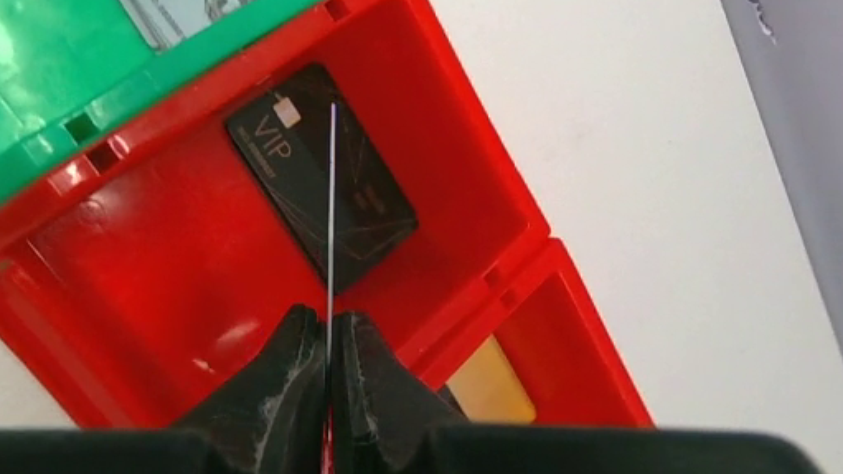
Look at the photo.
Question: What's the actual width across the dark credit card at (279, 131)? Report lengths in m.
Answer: ~0.053m

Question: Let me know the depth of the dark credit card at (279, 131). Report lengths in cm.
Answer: ~27.8cm

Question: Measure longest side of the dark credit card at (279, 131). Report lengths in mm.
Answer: ~90mm

